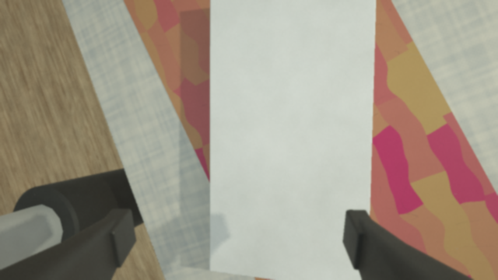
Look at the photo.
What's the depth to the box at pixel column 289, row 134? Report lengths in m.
0.227
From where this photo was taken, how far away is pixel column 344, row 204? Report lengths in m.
0.219
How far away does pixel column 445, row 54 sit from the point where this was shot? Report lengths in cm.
23.0
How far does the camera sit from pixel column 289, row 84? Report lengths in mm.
225
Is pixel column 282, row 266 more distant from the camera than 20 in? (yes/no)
no
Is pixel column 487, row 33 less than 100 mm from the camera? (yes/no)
no
